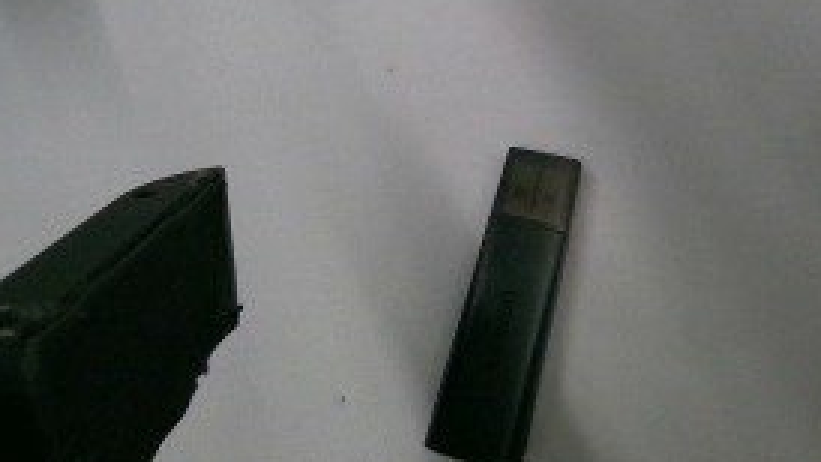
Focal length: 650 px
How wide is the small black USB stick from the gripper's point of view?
0.016 metres

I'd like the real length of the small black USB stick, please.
0.060 metres

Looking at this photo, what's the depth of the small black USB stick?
0.125 metres

